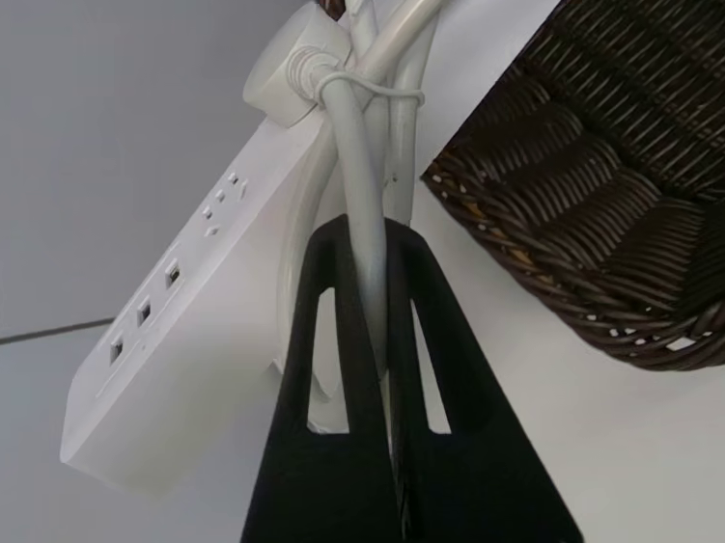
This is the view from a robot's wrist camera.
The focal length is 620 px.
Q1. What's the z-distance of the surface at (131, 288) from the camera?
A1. 14.1 inches.

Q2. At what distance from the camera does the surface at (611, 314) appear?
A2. 7.7 inches.

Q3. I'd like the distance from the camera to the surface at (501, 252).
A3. 8.4 inches.

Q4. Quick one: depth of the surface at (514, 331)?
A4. 13.1 inches.

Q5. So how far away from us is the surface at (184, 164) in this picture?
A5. 12.3 inches.

